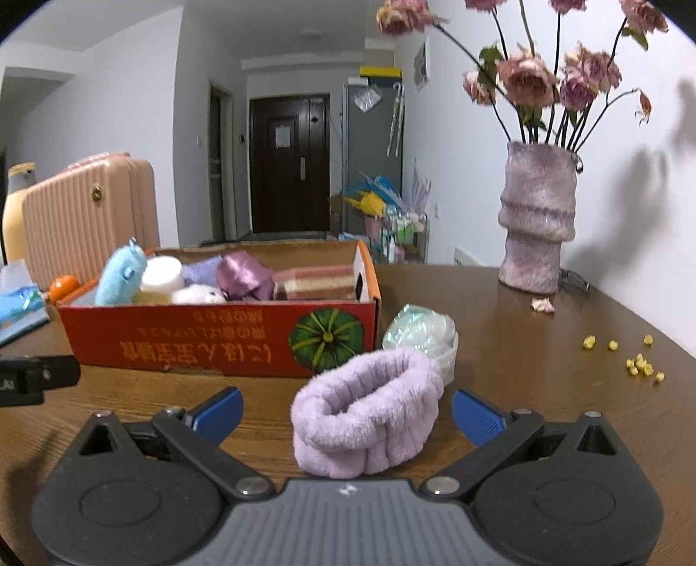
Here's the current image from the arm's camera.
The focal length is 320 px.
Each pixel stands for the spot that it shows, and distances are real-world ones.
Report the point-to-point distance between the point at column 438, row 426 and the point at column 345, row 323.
0.10 meters

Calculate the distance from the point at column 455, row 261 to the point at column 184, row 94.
2.77 meters

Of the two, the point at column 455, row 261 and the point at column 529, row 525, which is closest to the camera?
The point at column 529, row 525

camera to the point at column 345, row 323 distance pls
0.25 meters

